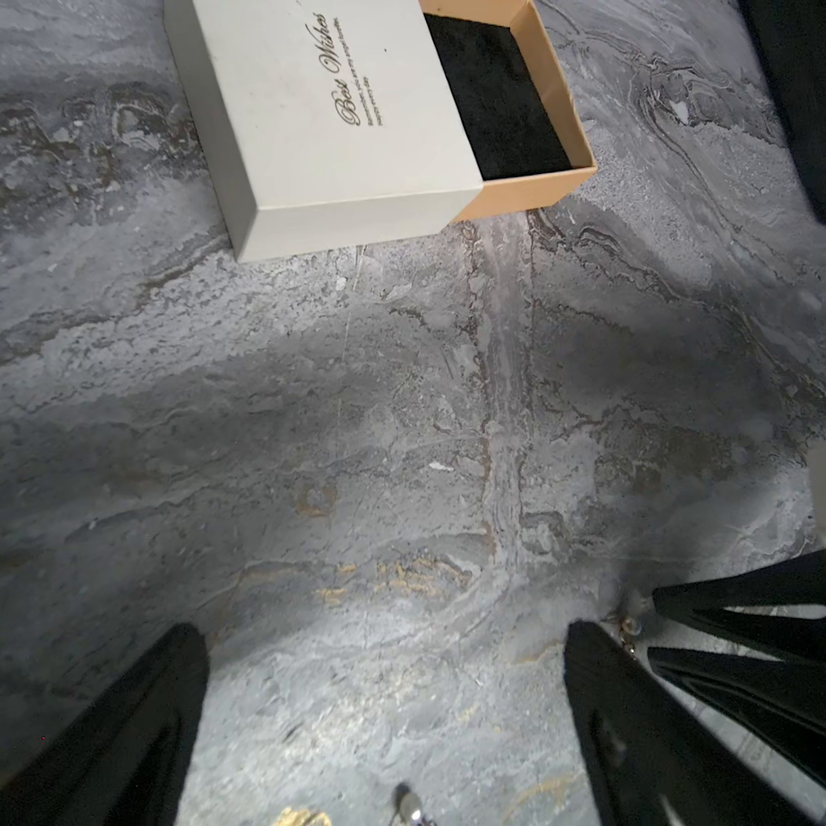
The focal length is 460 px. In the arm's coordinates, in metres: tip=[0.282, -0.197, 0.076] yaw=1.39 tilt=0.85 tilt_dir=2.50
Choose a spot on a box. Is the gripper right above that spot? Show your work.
Box: at (340, 156)
Spot straight below the gripper: (297, 606)
Offset right in the image ≈ -0.004 m
Offset up in the image ≈ 0.133 m
Image right, in the arm's axes = (cos(yaw), sin(yaw)) = (cos(1.39), sin(1.39)) = (0.180, 0.984)
Image up, in the arm's axes = (-sin(yaw), cos(yaw)) = (-0.984, 0.180)
Move = offset right · image right + offset up · image up = -0.004 · (0.180, 0.984) + 0.133 · (-0.984, 0.180) = (-0.132, 0.020) m
Target = tip + move = (0.282, -0.197) + (-0.132, 0.020) = (0.150, -0.177) m
Distance to move = √((-0.132)² + 0.020²) = 0.134 m
Lined up (within 0.02 m)? 0.134 ≥ 0.02, so no
